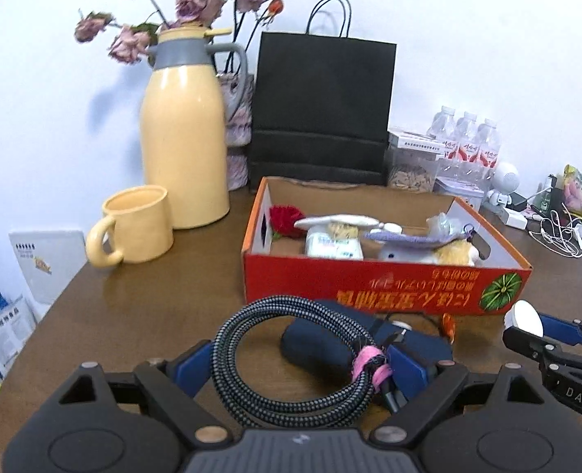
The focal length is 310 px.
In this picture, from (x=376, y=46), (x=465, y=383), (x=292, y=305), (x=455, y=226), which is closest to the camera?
(x=465, y=383)

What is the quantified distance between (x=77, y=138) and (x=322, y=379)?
0.853m

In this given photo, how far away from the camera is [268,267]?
10.90 inches

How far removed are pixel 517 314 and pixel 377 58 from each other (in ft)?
1.614

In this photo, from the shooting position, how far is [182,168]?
425 mm

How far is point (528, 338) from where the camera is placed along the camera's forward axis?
6.65 inches

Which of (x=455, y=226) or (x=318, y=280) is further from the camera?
(x=455, y=226)

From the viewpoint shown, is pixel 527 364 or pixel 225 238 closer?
pixel 527 364

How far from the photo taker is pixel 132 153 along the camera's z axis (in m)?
0.692

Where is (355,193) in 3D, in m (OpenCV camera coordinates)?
(0.103, -0.070, 0.483)

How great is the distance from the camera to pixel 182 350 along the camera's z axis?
0.845 feet

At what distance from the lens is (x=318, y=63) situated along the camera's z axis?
50.7cm

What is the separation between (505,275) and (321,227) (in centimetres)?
23.2

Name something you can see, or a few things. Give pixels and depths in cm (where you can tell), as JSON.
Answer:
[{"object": "dark blue pouch", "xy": [330, 342]}, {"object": "yellow mug", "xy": [133, 227], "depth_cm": 35.6}, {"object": "coiled grey braided cable", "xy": [261, 371]}, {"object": "red cardboard box", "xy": [384, 289], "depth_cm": 28.8}, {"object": "black paper bag", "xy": [322, 108], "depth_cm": 54.5}, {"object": "yellow thermos jug", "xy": [183, 141], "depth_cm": 41.0}]

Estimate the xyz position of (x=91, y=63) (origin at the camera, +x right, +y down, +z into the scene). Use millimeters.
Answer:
(-516, -468, 570)

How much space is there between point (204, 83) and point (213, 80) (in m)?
0.022

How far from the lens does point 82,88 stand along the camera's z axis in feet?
1.966

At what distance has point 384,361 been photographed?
0.132 m
